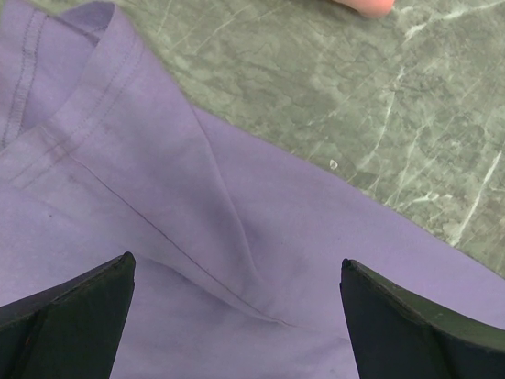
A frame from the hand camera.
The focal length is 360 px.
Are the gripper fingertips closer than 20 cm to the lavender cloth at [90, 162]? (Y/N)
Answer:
Y
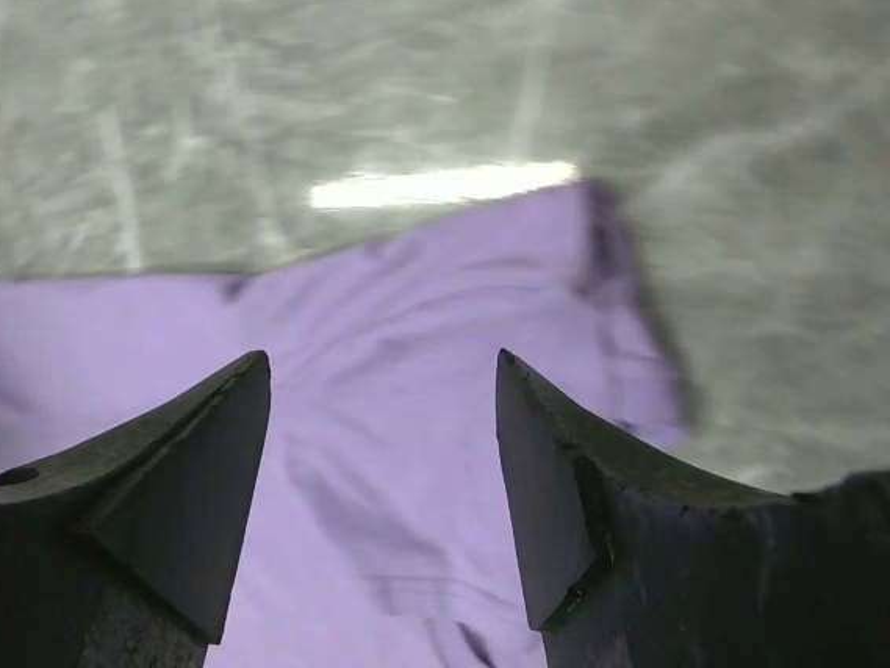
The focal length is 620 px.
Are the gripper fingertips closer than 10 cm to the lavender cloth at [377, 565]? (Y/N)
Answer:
N
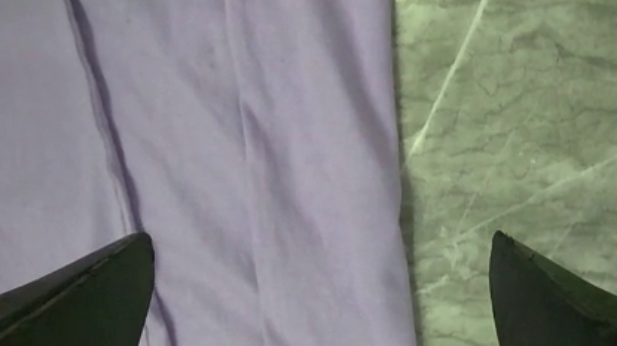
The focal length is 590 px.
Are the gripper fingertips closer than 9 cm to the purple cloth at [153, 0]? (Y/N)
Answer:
N
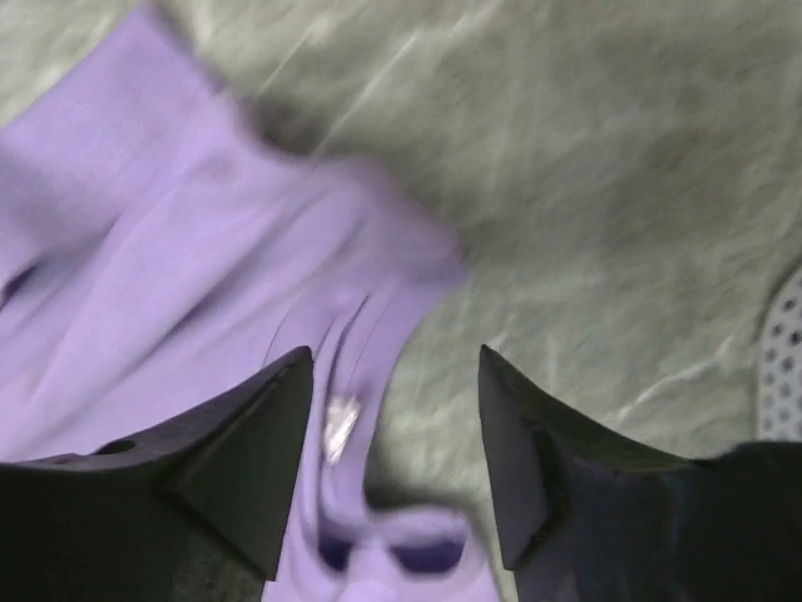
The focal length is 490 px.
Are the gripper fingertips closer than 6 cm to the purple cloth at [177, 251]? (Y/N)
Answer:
N
